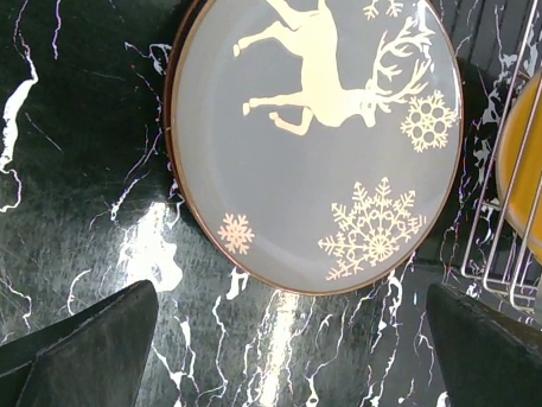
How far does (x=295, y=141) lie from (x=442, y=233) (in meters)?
0.178

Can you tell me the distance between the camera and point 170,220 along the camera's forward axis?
28.3cm

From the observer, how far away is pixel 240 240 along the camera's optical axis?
0.272m

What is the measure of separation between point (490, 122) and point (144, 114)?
0.966 ft

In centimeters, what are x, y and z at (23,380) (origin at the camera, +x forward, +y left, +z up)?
(7.6, 4.1, -2.9)

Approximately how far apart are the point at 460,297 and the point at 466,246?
0.315 m

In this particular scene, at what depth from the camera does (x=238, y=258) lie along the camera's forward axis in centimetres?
26.8

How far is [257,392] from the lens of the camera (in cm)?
32.8

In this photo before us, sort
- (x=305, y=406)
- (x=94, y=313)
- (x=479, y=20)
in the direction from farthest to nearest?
1. (x=479, y=20)
2. (x=305, y=406)
3. (x=94, y=313)

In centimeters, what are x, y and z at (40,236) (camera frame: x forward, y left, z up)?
(25.3, 12.2, -1.8)

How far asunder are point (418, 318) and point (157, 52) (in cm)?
29.4

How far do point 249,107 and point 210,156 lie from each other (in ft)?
0.127

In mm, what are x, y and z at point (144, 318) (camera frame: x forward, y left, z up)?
(134, 37, -33)

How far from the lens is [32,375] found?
0.079m

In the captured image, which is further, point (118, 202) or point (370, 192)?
point (370, 192)

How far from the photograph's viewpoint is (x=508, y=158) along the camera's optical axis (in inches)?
13.88

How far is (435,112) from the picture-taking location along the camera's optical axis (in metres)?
0.331

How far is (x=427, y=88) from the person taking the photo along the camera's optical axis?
0.325m

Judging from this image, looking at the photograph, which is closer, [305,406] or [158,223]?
[158,223]

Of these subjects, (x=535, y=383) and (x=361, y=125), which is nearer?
(x=535, y=383)

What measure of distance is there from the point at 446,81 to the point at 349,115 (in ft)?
0.264

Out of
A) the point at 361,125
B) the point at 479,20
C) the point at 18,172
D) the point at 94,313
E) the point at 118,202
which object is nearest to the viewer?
the point at 94,313

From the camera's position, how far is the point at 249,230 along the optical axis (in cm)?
27.8
